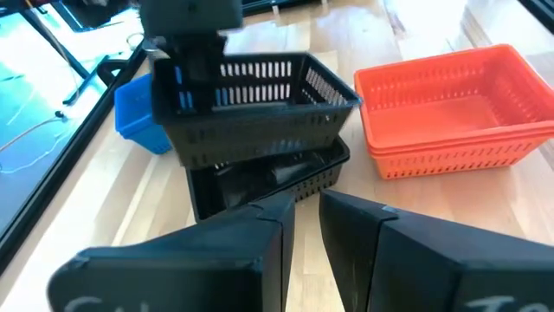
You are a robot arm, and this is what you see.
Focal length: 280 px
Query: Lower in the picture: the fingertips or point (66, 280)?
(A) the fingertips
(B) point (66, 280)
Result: B
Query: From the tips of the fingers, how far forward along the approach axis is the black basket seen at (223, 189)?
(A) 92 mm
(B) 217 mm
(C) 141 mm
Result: B
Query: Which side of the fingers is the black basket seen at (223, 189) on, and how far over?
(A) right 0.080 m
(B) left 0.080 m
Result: B
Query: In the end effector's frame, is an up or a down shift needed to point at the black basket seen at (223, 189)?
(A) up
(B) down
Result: B
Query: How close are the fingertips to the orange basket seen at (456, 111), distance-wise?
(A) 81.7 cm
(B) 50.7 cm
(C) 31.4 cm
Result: C
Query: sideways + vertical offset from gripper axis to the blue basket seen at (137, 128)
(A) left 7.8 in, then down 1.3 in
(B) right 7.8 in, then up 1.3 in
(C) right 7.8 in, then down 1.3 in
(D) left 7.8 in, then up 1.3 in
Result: A
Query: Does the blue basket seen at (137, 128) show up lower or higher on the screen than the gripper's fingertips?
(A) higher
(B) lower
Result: A
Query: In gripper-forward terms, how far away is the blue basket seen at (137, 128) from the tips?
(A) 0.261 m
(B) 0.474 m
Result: A
